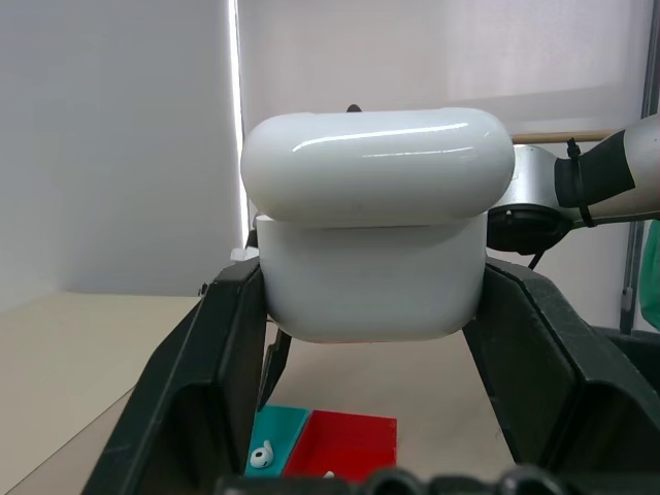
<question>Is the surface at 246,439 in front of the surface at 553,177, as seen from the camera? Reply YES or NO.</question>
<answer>YES</answer>
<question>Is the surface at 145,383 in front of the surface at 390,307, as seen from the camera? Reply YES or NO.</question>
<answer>YES</answer>
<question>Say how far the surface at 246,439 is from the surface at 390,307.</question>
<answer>3.9 cm</answer>
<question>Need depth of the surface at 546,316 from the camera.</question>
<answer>6.7 cm</answer>
